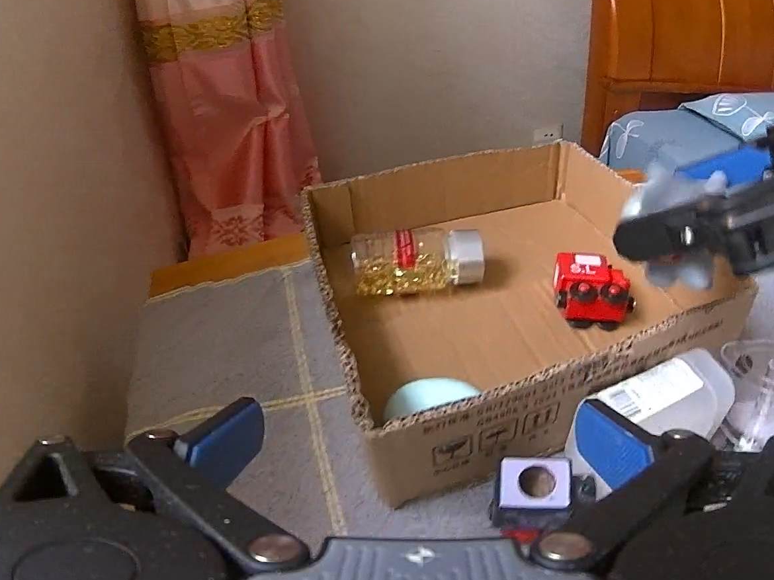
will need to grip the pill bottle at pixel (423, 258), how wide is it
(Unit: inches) Best guess: 2 in.
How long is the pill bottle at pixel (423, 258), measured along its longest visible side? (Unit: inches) It's about 4 in long.
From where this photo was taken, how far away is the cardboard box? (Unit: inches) Approximately 13 in.
